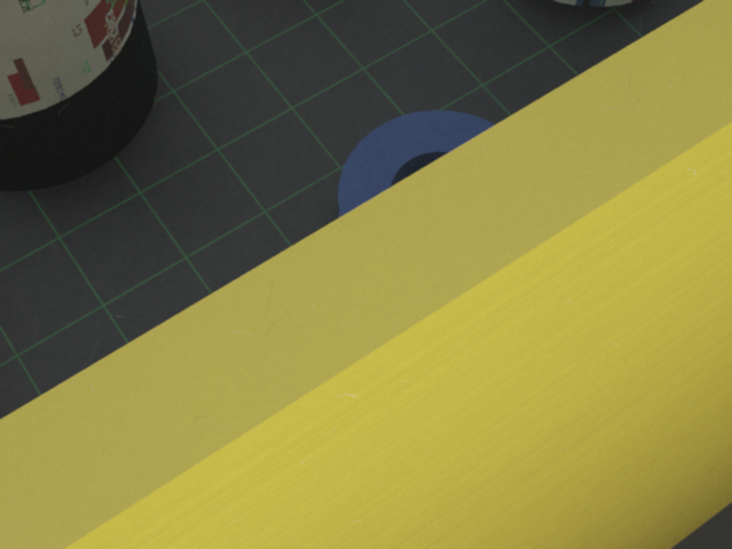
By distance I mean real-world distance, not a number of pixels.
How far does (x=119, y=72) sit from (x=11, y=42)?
4.8 cm

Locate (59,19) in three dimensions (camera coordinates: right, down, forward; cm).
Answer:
(-8.7, -7.3, 31.5)

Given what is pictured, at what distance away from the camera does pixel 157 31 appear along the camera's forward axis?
404 millimetres

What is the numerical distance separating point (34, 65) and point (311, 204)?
0.323ft

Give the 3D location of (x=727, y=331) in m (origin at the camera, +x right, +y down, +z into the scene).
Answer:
(0.099, 0.016, 0.303)

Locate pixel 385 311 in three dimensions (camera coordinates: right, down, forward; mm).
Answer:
(3, 5, 152)

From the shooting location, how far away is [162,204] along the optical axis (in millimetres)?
369

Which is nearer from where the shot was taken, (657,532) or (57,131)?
(57,131)

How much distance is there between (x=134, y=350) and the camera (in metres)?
0.15

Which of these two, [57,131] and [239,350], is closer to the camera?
[239,350]

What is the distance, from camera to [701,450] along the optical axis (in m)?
0.49

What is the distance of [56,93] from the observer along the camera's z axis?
0.34 meters

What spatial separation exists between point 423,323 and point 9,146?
235 millimetres

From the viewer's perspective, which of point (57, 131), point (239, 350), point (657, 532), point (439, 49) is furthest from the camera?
point (657, 532)

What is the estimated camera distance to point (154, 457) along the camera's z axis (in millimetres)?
143

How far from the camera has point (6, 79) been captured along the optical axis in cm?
32.2

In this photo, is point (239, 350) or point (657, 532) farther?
point (657, 532)

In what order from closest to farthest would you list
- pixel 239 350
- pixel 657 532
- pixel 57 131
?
1. pixel 239 350
2. pixel 57 131
3. pixel 657 532

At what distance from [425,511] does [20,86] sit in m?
0.18

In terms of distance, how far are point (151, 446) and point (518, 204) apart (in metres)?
0.06

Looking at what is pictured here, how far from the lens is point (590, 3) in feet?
1.31

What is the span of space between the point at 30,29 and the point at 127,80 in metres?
0.05

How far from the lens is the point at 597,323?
210 millimetres
